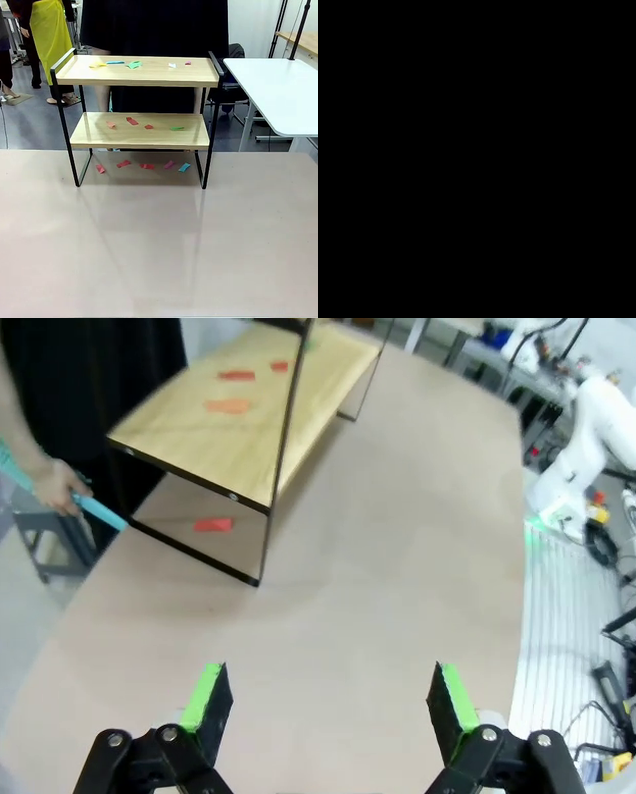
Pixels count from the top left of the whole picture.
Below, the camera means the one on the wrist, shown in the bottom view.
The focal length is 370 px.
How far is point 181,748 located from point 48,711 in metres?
0.385

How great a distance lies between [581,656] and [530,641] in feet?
0.570

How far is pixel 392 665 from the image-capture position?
17.71 inches

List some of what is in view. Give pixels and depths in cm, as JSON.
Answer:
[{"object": "shelf", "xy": [239, 415], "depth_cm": 38.8}]

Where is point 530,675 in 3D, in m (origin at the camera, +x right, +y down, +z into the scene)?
(0.431, 0.241, 0.639)

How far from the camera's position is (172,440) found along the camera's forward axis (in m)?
0.350

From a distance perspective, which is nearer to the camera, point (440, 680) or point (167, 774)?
point (167, 774)

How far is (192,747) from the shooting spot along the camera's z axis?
8.9 cm

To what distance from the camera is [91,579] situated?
419 millimetres

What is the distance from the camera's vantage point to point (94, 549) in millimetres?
1179

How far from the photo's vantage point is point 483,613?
520mm

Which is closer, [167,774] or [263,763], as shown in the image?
[167,774]

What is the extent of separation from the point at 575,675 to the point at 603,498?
566 millimetres

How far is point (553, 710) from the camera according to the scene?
0.602 meters

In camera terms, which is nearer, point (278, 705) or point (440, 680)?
point (440, 680)

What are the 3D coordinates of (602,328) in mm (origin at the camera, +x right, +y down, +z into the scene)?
(2247, -1837, 1879)

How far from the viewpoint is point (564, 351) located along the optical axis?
1.651m

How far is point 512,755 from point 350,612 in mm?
393
